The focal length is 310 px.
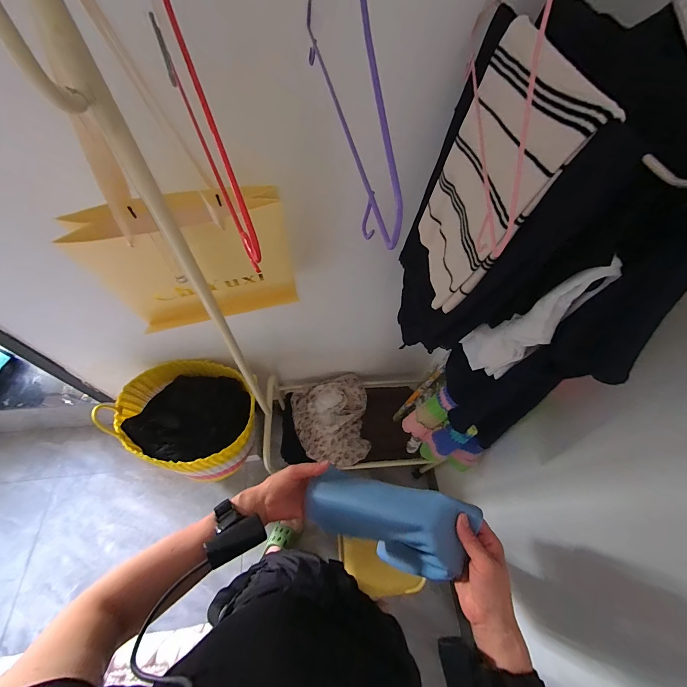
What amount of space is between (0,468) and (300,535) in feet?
4.36

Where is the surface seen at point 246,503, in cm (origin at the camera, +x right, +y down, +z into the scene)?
(-13.8, 22.8, 44.1)

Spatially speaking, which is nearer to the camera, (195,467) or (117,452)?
(195,467)

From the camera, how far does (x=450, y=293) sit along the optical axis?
429 mm

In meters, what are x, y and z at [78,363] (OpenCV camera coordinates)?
(-0.879, 0.067, 1.027)

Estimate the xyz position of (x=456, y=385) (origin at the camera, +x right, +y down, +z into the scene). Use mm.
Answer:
(254, 95, 698)

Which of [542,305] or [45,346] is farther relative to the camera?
[45,346]

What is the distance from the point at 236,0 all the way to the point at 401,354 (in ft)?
3.47

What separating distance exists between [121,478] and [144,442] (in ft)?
1.92

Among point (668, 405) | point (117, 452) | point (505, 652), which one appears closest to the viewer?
point (505, 652)

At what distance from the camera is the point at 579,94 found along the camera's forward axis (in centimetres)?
26.3

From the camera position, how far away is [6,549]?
1201mm

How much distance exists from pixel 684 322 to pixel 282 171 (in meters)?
0.72

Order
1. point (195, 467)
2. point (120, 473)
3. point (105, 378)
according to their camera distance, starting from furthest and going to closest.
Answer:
point (120, 473)
point (105, 378)
point (195, 467)

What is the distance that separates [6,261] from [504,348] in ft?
3.73

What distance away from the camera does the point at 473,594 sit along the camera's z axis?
14.51 inches

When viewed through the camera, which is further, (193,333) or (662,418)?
(193,333)

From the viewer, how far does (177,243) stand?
432 mm

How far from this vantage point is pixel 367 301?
1139mm

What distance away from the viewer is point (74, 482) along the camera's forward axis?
1.30 metres

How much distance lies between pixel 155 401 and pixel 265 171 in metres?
0.86

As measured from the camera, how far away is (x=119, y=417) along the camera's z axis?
97.1cm

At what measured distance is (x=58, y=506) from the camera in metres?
1.25
